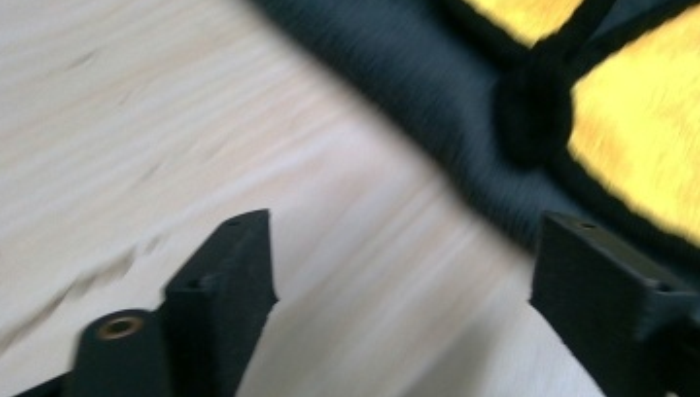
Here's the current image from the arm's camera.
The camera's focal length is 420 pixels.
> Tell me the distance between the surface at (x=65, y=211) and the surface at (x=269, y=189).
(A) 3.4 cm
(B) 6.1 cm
(B) 6.1 cm
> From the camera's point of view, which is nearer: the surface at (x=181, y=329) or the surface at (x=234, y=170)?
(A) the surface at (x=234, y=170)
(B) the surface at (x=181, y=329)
(B) the surface at (x=181, y=329)
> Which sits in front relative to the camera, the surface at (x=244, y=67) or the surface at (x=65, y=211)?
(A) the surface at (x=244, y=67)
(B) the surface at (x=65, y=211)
(B) the surface at (x=65, y=211)
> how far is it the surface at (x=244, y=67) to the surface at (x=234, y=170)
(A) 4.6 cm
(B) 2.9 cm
(A) 4.6 cm
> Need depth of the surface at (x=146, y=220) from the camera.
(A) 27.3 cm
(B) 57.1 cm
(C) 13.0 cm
(C) 13.0 cm
